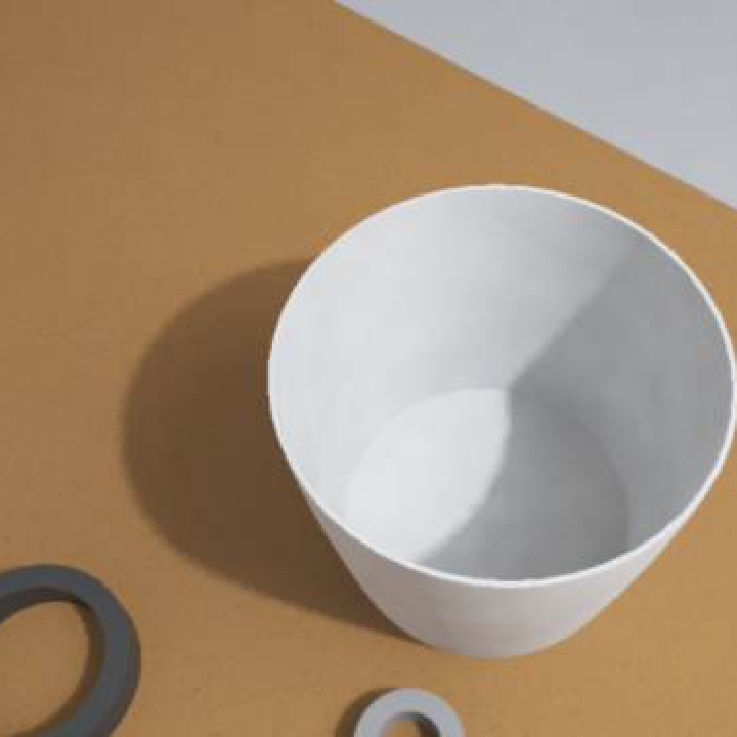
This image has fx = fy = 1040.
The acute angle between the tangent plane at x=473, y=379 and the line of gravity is 11 degrees.
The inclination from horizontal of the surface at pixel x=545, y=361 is 82 degrees.
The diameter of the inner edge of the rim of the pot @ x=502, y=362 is 19.4 cm.
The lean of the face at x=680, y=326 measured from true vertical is 5 degrees.
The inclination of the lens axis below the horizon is 58 degrees.
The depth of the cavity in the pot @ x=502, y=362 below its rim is 15.6 cm.
